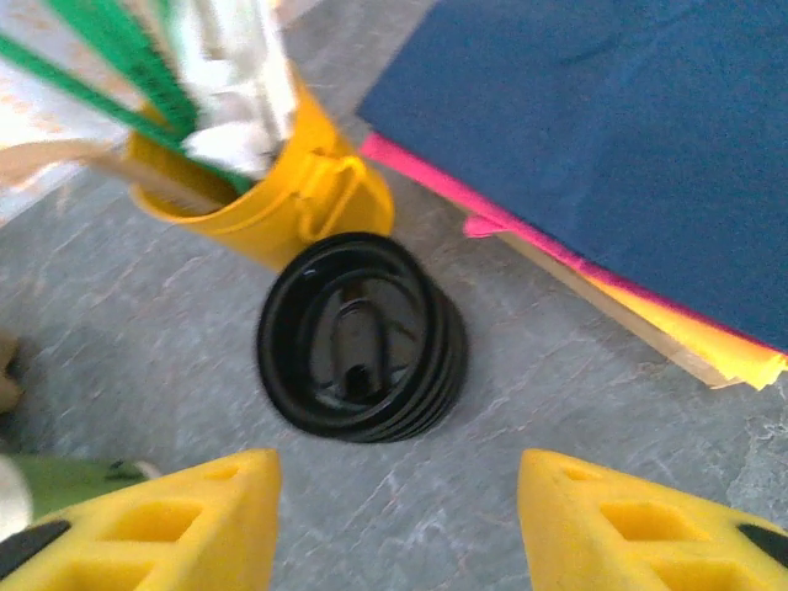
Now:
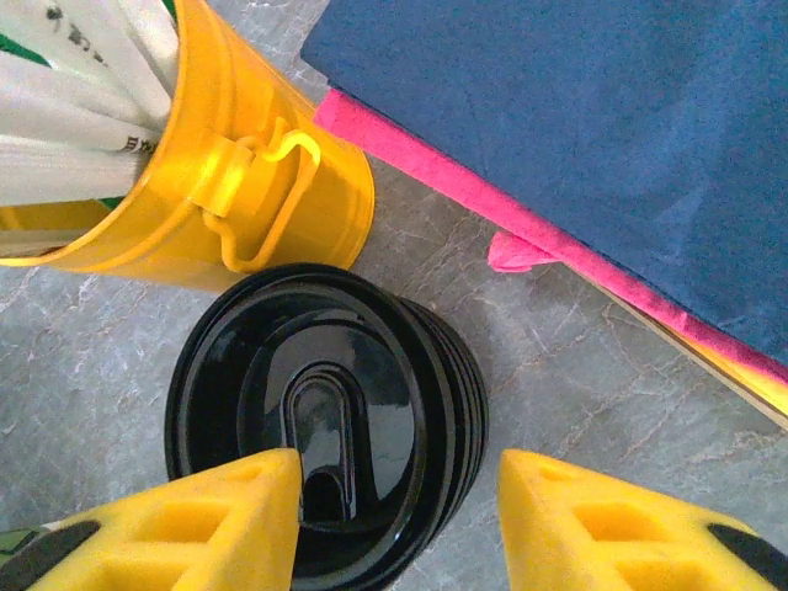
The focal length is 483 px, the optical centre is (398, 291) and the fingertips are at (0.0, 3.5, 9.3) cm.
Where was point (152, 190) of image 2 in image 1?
[271, 181]
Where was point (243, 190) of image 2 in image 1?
[317, 189]
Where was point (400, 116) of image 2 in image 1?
[415, 147]
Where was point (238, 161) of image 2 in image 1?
[318, 169]
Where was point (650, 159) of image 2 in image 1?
[556, 170]
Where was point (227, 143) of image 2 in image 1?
[312, 159]
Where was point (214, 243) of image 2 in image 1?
[296, 222]
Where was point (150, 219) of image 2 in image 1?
[264, 201]
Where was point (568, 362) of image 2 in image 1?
[526, 321]
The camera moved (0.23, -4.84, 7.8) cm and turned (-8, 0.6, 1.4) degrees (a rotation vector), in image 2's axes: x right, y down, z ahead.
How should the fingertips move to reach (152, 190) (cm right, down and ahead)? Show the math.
In image 1: (271, 181)
Lens distortion: small
With the camera's turn undone = (271, 181) rotated by (8, -0.6, -1.4) degrees = (256, 110)
Disparity in x = 256 - 152 = 104 px
Pixels from centre = 256 - 398 = -142 px
Depth = (focal length · move right - pixels from centre · move ahead) / disparity = (483 · 0.23 - (-142) · 7.8) / 104 = (111.09 - (-1107.6)) / 104 = 1218.69 / 104 = 11.7 cm
Right of the camera = (x - centre x) · depth / focal length = (152 - 398) · 11.7 / 483 = -6.0 cm
Down from the camera = (y - centre y) · depth / focal length = (190 - 291) · 11.7 / 483 = -2.4 cm
Offset = (right, down, depth) - fingertips = (-6.0, -2.4, 11.7) - (0.0, 3.5, 9.3) = (-6.0, -5.9, 2.4) cm
Is that point where the fingertips would close? no
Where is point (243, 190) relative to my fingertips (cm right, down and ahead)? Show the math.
In image 1: (317, 189)
Lens distortion: small
With the camera's turn undone = (317, 189) rotated by (8, -0.6, -1.4) degrees = (305, 118)
Disparity in y = 118 - 190 = -72 px
Pixels from centre = 118 - 291 = -173 px
Depth = (focal length · move down - pixels from centre · move ahead) / disparity = (483 · (-4.84) - (-173) · 7.8) / (-72) = (-2337.72 - (-1349.4)) / (-72) = -988.32 / (-72) = 13.7 cm
Right of the camera = (x - centre x) · depth / focal length = (243 - 398) · 13.7 / 483 = -4.4 cm
Down from the camera = (y - centre y) · depth / focal length = (190 - 291) · 13.7 / 483 = -2.9 cm
Offset = (right, down, depth) - fingertips = (-4.4, -2.9, 13.7) - (0.0, 3.5, 9.3) = (-4.4, -6.4, 4.4) cm
Is that point where the fingertips would close? no
